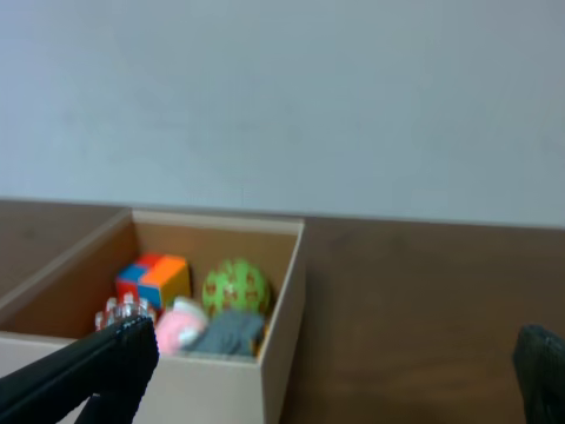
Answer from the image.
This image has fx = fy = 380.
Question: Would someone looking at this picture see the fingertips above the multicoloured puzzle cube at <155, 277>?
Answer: No.

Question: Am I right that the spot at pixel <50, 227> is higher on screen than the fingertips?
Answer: Yes.

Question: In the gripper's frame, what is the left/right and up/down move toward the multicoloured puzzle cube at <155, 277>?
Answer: 6.7 inches to the left, 5.4 inches down.

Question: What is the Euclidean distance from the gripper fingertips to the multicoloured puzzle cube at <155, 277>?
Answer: Roughly 12.5 inches.

